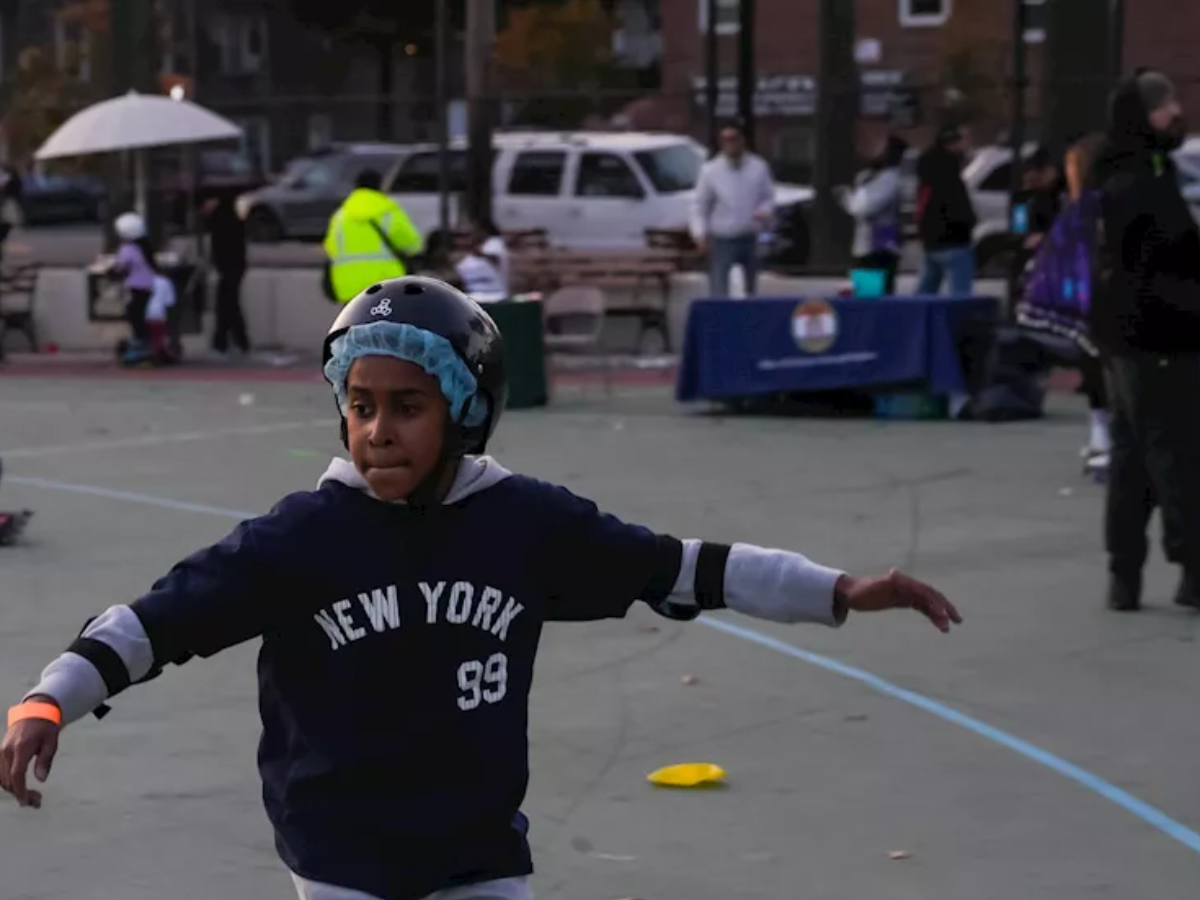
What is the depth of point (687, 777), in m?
9.094
